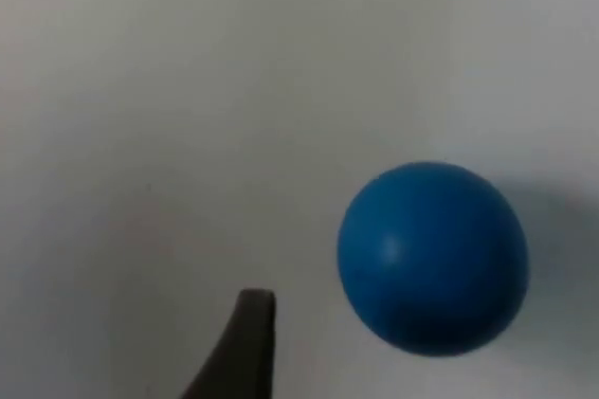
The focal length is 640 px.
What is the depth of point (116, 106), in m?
0.179
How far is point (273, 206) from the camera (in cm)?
17.9
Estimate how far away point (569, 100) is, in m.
0.176
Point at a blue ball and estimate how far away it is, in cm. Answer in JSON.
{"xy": [433, 258], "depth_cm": 13.8}
